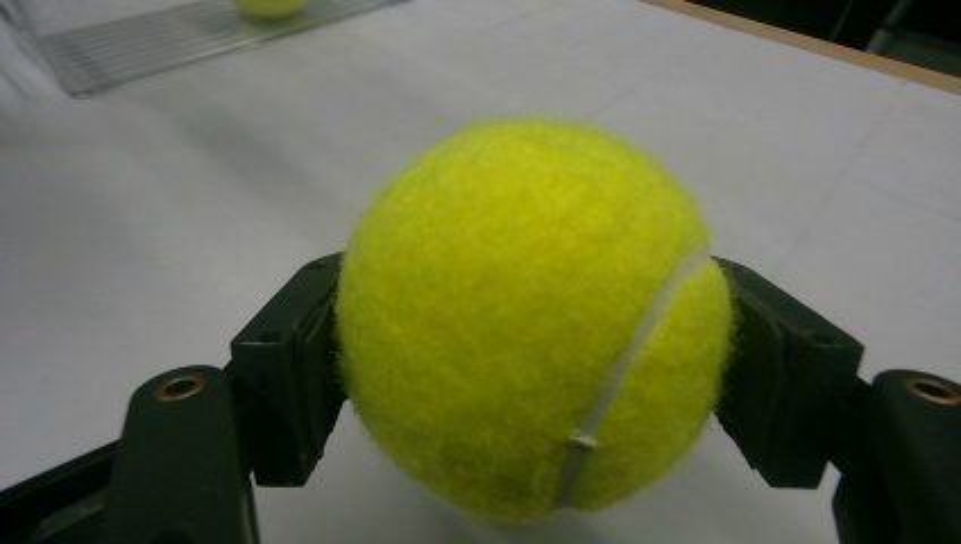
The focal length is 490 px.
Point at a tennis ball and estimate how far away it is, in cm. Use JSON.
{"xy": [536, 300], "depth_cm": 5.3}
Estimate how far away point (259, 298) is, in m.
0.17
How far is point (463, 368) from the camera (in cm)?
5.4
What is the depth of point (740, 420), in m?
0.08
